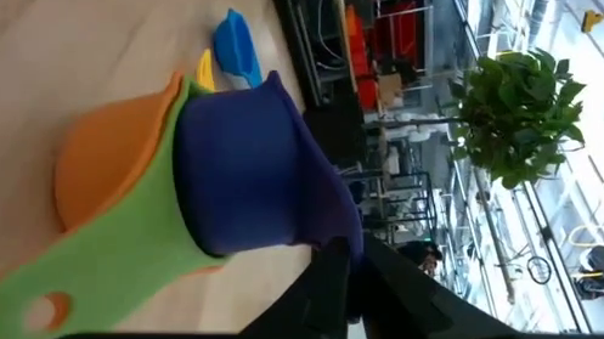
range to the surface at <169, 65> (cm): 26.3
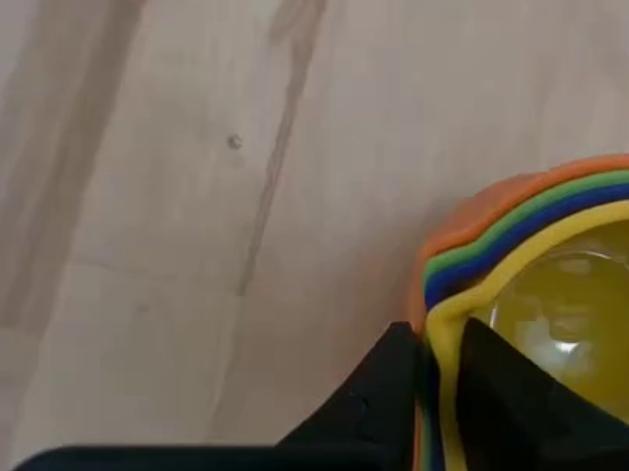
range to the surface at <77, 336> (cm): 13.7
